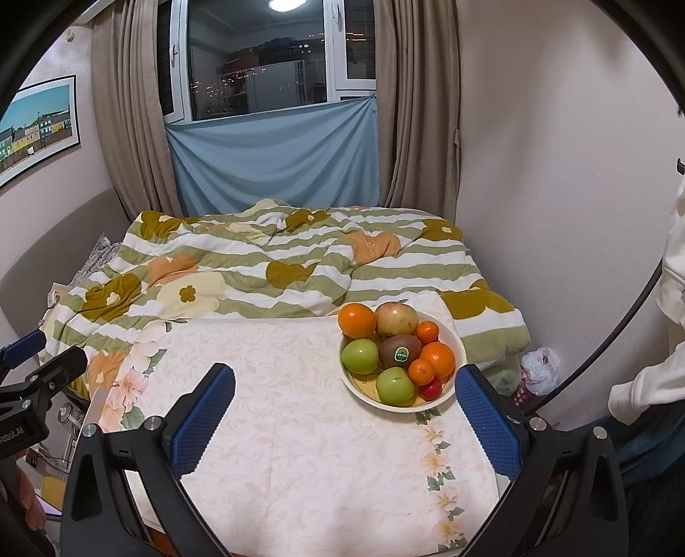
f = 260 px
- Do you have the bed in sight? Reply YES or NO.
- YES
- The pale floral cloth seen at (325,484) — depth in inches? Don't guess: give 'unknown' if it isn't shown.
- 10.2 inches
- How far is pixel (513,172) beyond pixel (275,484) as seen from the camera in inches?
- 20.3 inches
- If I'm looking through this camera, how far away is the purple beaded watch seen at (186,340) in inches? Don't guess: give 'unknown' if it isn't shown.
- unknown
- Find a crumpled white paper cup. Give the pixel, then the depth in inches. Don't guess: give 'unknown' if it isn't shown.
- unknown
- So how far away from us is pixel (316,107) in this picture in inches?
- 47.6 inches
